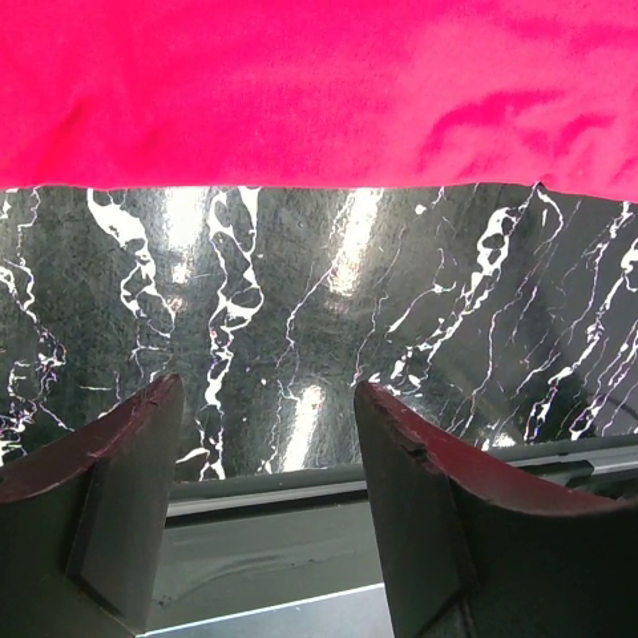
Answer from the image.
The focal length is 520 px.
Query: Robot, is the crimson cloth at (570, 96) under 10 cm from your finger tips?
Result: nope
